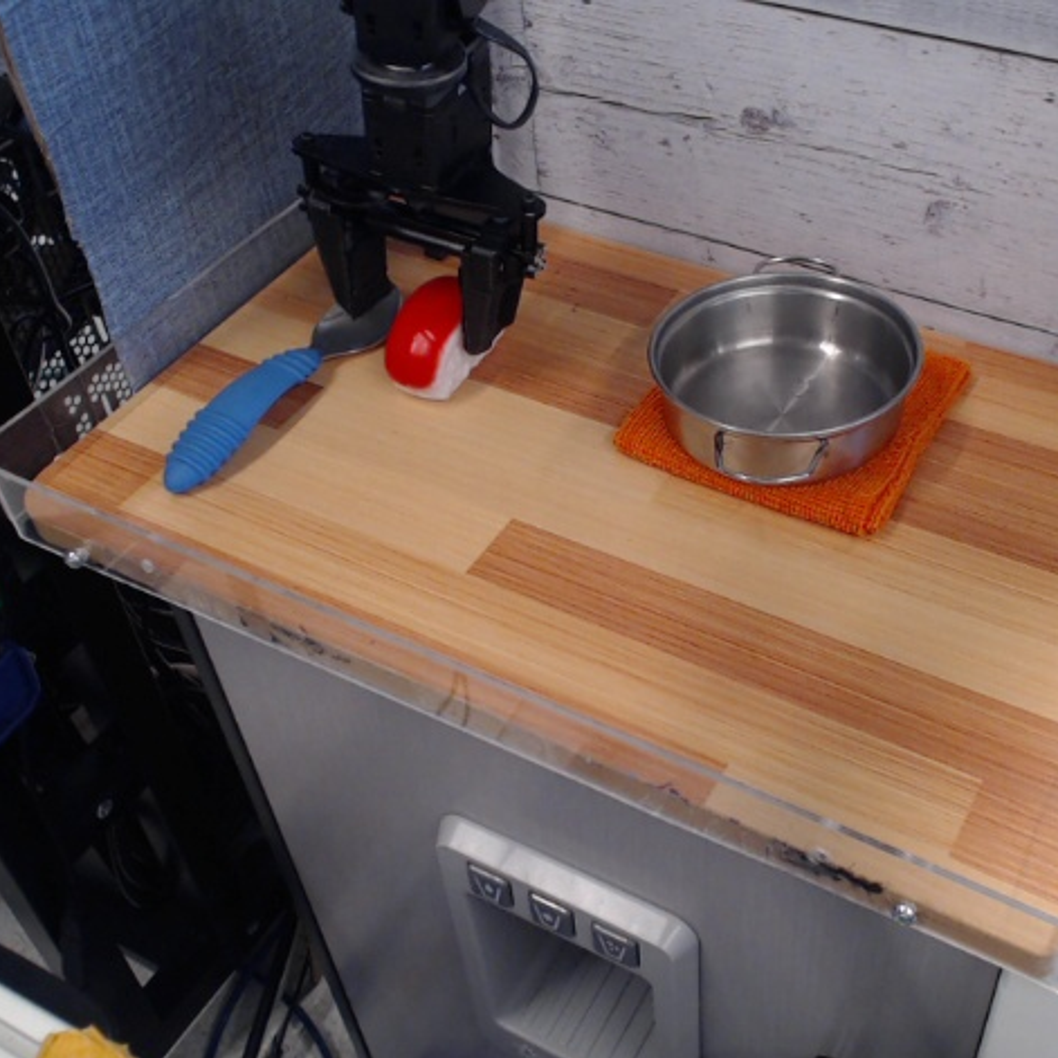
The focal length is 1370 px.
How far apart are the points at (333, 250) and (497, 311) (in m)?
0.069
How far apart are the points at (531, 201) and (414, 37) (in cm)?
6.9
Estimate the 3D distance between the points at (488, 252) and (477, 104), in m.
0.055
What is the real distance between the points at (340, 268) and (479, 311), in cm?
6.0
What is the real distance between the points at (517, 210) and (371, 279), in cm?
9.1
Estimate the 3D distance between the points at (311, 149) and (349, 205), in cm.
2.4
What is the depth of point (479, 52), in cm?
48.7
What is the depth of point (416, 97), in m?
0.465
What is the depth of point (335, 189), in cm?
51.4
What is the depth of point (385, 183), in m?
0.494
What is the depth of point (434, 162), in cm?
48.2
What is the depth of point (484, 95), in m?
0.501
